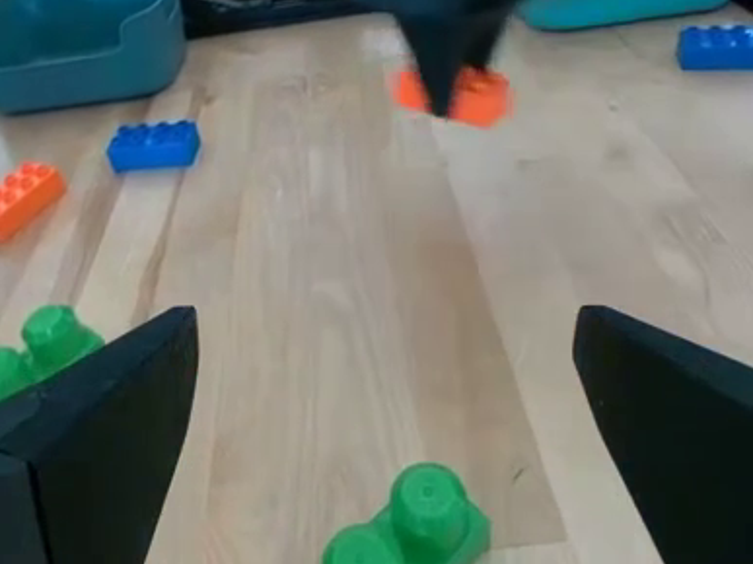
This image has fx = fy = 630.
What's the fingertip-to-target distance if the target is the green block at (429, 531)?
[a] 46.1 centimeters
[b] 24.2 centimeters
[c] 12.7 centimeters
[c]
Check whether the orange brick at (32, 189) lies right of the TCP.
[a] No
[b] Yes
[a]
Given the gripper's current pointing direction, how far ahead of the fingertips is the orange brick at (32, 189)?
[a] 31.8 centimeters
[b] 22.2 centimeters
[c] 45.6 centimeters
[d] 15.5 centimeters
[a]
